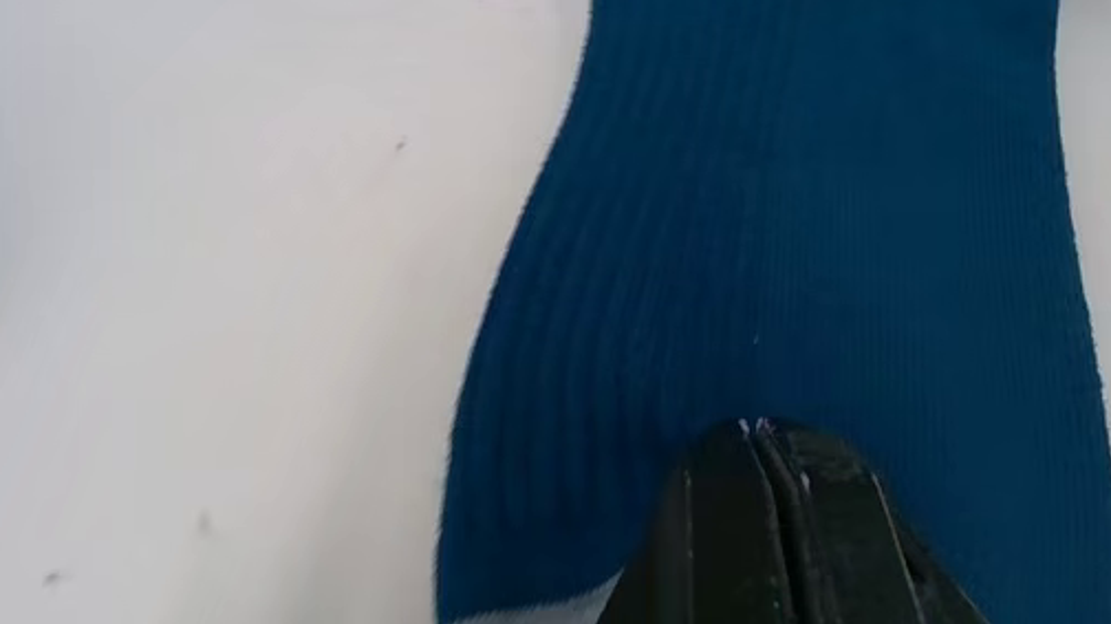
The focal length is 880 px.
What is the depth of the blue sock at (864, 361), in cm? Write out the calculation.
Actual size ≈ 7.9 cm
Endpoints: (472, 361), (1094, 361)
Apparent size = 1094 - 472 = 622 px
Depth = focal length · actual size / apparent size = 880 · 7.9 / 622 = 11.2 cm
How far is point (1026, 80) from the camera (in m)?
0.140
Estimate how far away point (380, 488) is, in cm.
10.3
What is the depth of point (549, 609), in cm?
8.8
